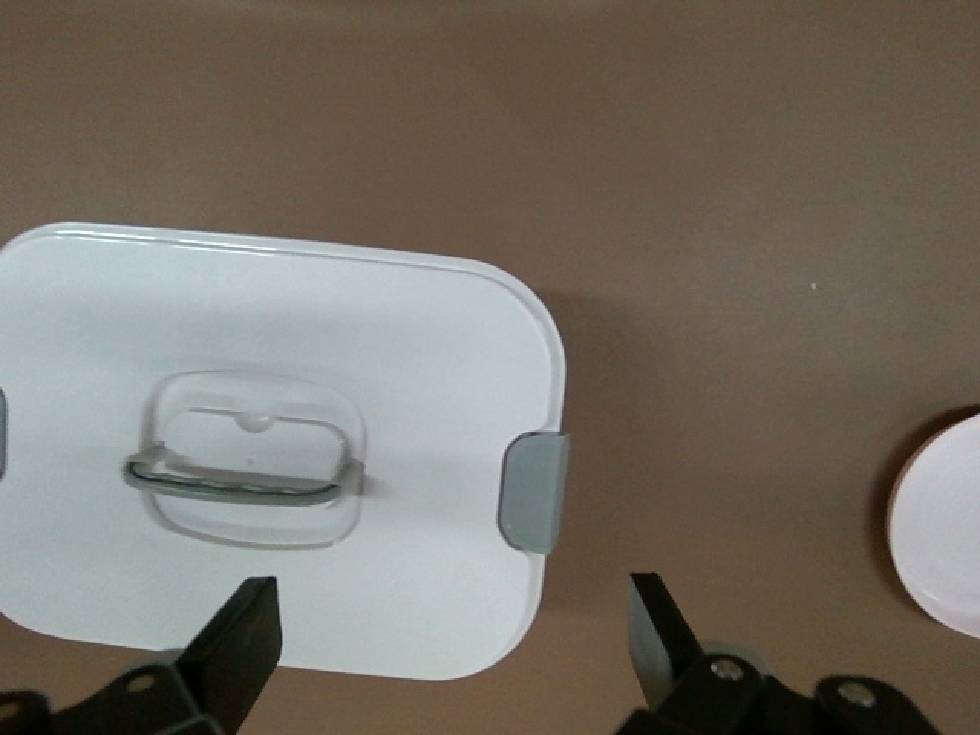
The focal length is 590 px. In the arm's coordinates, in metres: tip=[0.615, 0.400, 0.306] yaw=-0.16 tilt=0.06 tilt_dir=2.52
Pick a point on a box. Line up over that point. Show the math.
Box: pixel (274, 447)
Spot straight below the gripper: (487, 456)
Gap right in the picture ≈ -0.116 m
Gap up in the picture ≈ 0.005 m
Picture right, in the arm's axes = (cos(yaw), sin(yaw)) = (cos(-0.16), sin(-0.16)) = (0.987, -0.159)
Picture up, in the arm's axes = (-sin(yaw), cos(yaw)) = (0.159, 0.987)
Move = gap right × picture right + gap up × picture up = -0.116 × (0.987, -0.159) + 0.005 × (0.159, 0.987) = (-0.114, 0.023) m
Target = tip + move = (0.615, 0.400) + (-0.114, 0.023) = (0.501, 0.423) m
Length of the move = √((-0.114)² + 0.023²) = 0.116 m
Lined up to begin with (within 0.02 m)? 0.116 ≥ 0.02, so no
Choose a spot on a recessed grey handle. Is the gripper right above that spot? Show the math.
Recessed grey handle: pixel (242, 492)
Spot straight below the gripper: (487, 456)
Gap right in the picture ≈ -0.128 m
Gap up in the picture ≈ -0.016 m
Picture right, in the arm's axes = (cos(yaw), sin(yaw)) = (cos(-0.16), sin(-0.16)) = (0.987, -0.159)
Picture up, in the arm's axes = (-sin(yaw), cos(yaw)) = (0.159, 0.987)
Move = gap right × picture right + gap up × picture up = -0.128 × (0.987, -0.159) + (-0.016) × (0.159, 0.987) = (-0.129, 0.005) m
Target = tip + move = (0.615, 0.400) + (-0.129, 0.005) = (0.486, 0.405) m
Length of the move = √((-0.129)² + 0.005²) = 0.129 m
Lined up (within 0.02 m)? 0.129 ≥ 0.02, so no
